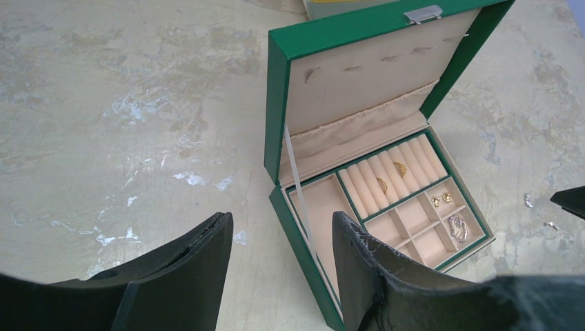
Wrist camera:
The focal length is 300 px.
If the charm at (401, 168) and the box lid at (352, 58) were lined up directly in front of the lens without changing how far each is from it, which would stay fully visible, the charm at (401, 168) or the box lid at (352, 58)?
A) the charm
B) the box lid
B) the box lid
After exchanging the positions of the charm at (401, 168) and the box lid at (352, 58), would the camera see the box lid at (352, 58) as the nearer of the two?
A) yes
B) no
B) no
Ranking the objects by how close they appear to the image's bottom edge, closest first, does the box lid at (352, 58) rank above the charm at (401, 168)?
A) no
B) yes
A) no
